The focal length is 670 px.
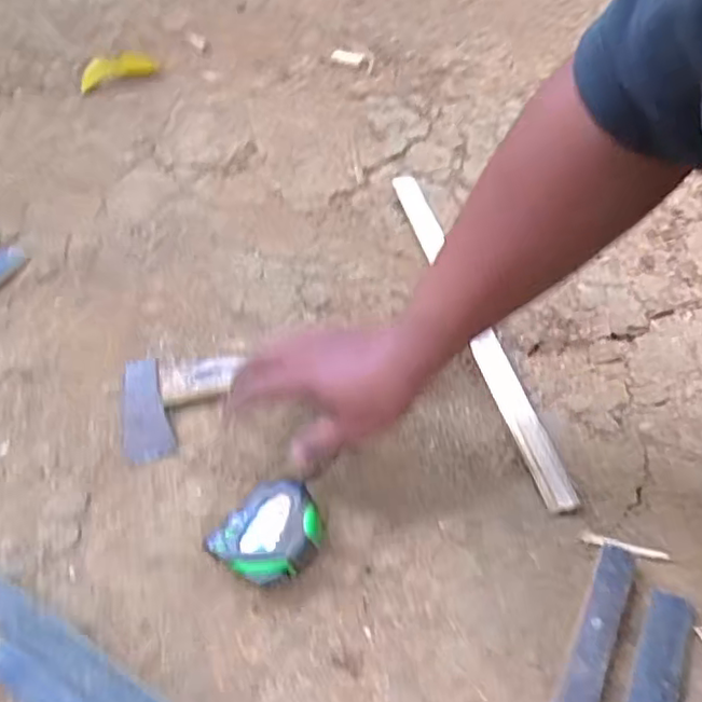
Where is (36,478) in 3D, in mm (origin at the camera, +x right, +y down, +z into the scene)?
(-272, 110, 575)

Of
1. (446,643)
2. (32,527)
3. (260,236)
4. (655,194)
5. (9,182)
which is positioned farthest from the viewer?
(9,182)

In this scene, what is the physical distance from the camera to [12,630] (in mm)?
463

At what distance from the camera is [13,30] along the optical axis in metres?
0.994

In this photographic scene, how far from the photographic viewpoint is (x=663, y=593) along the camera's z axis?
1.652 ft

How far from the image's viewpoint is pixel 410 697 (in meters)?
0.466

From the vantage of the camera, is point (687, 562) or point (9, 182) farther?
point (9, 182)

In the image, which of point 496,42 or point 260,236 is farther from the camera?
point 496,42

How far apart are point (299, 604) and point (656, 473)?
313 mm

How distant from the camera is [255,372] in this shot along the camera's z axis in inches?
19.78

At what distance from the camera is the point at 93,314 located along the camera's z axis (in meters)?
0.659

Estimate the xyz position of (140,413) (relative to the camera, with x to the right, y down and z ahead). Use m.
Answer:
(-0.185, 0.055, 0.587)

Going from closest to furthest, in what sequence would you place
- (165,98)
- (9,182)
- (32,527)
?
1. (32,527)
2. (9,182)
3. (165,98)

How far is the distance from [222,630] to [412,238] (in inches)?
16.75

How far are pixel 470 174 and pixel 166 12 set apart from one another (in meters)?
0.584

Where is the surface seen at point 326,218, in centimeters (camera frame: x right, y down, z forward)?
(-2.7, -14.5, 73.5)

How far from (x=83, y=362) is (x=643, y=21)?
53.3 cm

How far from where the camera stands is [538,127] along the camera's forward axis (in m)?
0.357

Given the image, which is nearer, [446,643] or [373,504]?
[446,643]

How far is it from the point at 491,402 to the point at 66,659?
39.5 cm

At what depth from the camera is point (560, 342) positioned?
645 mm

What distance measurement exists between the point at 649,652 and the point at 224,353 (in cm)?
41.8

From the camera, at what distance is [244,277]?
68.4cm
